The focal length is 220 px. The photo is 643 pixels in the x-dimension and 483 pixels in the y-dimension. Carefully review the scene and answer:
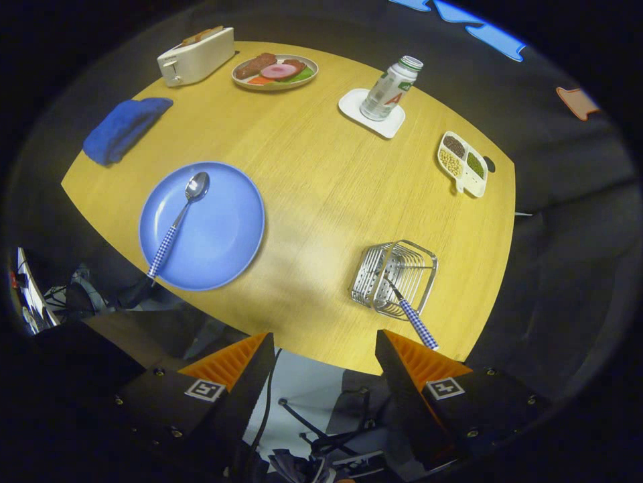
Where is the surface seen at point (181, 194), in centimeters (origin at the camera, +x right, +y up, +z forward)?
(-22.7, 9.0, 29.6)

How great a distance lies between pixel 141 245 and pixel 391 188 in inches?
17.27

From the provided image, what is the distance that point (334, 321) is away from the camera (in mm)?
329

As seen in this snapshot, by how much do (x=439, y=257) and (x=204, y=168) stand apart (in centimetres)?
44.7

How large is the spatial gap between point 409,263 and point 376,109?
0.346 meters

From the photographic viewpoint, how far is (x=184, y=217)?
0.976 feet

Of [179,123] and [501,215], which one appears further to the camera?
[501,215]

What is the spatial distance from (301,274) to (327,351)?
6.23 inches

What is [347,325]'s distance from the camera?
33.2 centimetres

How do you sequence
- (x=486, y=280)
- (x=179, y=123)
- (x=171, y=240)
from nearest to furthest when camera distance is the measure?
(x=171, y=240) < (x=179, y=123) < (x=486, y=280)

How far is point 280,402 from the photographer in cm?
89.7

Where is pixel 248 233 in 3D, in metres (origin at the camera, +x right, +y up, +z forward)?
(-0.107, 0.013, 0.308)

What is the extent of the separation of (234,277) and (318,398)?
118.9 cm

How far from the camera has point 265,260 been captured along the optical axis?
32.1 cm

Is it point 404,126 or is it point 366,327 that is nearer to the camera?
point 366,327

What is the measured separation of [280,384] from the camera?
3.117ft

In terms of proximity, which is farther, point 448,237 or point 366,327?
point 448,237

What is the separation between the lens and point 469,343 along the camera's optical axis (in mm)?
365

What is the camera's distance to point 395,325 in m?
0.345

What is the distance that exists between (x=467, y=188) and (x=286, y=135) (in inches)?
15.36

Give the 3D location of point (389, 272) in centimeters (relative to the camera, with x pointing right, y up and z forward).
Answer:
(11.2, -5.8, 34.7)

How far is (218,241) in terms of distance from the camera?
0.306m

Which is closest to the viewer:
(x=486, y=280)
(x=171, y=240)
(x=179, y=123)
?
(x=171, y=240)
